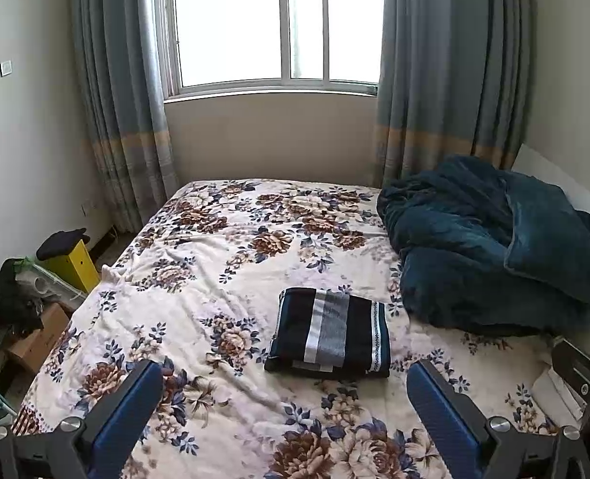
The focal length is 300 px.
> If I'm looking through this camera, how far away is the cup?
no cup visible
